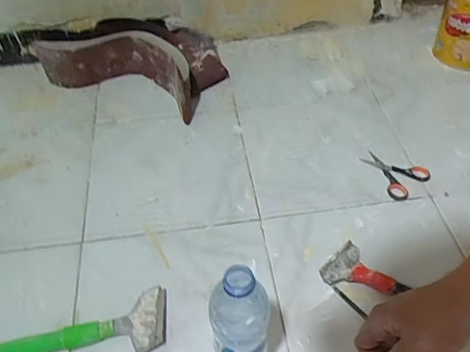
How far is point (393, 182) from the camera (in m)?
0.833
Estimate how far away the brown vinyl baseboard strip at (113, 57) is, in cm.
104.6
